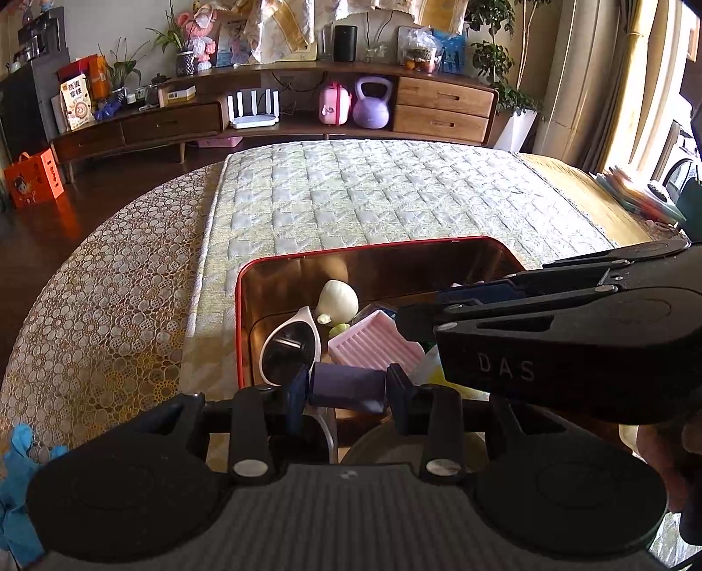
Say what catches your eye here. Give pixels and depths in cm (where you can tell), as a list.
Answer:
- red tin [239, 316]: 15.8 cm
- blue glove [17, 452]
- lace-covered round table [109, 285]
- dark purple block [342, 384]: 13.0 cm
- pink ribbed dish [373, 347]: 18.1 cm

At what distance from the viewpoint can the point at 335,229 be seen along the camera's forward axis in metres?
0.321

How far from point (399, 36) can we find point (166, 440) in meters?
1.864

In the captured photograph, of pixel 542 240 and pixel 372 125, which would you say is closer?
pixel 542 240

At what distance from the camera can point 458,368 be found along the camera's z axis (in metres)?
0.101

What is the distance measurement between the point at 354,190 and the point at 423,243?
7.58 inches

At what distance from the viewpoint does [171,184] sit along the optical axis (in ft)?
1.282

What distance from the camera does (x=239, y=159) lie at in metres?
0.410

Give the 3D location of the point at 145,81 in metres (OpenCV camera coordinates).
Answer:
(-1.176, -1.235, 1.346)

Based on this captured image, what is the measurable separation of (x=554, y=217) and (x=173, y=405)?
1.556 feet

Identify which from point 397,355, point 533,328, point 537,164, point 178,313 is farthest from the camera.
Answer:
point 537,164

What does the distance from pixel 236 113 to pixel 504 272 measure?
1706 millimetres

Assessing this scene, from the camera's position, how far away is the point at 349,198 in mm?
364

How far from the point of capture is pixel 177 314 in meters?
0.239

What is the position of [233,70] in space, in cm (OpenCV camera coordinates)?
(-55.4, -107.9, 126.3)

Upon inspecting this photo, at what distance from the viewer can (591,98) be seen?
1.151m

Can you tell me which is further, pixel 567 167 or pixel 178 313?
pixel 567 167

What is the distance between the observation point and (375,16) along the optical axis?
128.4 cm
